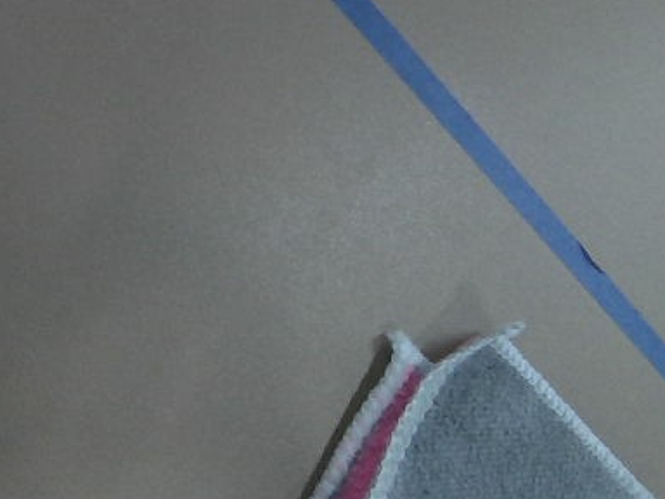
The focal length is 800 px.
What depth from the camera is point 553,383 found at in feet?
0.82

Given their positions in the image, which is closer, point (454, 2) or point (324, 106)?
point (324, 106)

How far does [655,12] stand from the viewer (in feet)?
0.99

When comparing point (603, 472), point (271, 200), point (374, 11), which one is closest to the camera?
point (271, 200)

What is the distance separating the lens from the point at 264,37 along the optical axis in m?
0.21

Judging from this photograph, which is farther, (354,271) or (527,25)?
(527,25)

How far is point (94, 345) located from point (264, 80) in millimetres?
80

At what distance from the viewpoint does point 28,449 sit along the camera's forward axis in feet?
0.53

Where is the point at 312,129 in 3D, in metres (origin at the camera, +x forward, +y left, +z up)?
(0.212, 0.005, 0.031)

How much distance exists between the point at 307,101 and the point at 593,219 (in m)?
0.11

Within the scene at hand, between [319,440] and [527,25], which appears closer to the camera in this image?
[319,440]

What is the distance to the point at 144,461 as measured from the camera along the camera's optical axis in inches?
6.97

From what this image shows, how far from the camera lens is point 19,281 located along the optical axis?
0.542 feet

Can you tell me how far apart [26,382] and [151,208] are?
48 mm

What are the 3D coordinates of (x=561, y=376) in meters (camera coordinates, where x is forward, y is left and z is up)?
(0.254, -0.070, -0.039)

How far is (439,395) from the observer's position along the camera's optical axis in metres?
0.22

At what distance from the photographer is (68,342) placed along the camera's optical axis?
0.17m

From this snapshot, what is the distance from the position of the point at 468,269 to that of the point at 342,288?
0.146 feet

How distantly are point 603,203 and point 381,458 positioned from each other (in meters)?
0.12

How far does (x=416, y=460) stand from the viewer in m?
0.21

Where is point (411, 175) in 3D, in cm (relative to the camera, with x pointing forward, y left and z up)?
(22.9, -2.2, 2.0)

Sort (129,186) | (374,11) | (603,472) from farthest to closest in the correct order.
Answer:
1. (603,472)
2. (374,11)
3. (129,186)

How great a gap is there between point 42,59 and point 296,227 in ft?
0.24
